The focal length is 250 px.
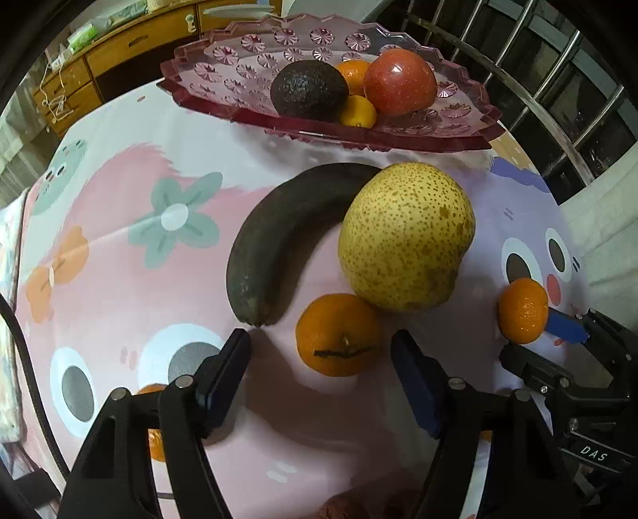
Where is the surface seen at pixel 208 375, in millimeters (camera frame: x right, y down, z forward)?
(-39, 38, 77)

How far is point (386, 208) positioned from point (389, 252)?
16mm

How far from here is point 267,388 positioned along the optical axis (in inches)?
4.54

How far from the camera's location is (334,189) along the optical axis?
0.125 metres

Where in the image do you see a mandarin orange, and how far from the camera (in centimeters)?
[337, 335], 9.6 centimeters

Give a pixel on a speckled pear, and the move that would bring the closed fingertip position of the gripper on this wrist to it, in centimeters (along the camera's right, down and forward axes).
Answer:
(407, 236), offset (3.2, -4.7, -4.6)

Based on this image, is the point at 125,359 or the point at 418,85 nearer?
the point at 125,359

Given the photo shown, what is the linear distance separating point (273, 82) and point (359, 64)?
4.03 inches

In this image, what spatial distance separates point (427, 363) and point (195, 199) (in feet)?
0.534

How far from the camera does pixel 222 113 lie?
8.5cm

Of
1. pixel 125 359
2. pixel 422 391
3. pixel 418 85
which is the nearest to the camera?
pixel 422 391

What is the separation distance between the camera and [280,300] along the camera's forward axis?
0.131m

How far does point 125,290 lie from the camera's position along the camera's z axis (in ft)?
0.397

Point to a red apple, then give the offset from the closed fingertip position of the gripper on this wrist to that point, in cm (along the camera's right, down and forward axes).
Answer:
(399, 86), offset (5.9, -16.8, 0.3)

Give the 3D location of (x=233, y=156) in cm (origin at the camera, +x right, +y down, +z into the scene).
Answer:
(-6.3, -8.5, 16.2)

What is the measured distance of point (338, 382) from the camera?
0.120m

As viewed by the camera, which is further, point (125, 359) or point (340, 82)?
point (340, 82)

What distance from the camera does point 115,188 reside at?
5.67 inches

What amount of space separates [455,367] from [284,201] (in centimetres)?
14.0

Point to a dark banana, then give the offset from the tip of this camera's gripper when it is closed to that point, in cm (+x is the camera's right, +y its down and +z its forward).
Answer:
(279, 244), offset (-1.8, -4.8, -1.4)

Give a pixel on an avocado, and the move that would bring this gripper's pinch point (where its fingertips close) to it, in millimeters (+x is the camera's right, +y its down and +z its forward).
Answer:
(309,96), offset (-5, -147, -1)

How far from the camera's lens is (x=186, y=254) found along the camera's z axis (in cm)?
13.4

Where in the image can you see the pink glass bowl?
(239, 60)
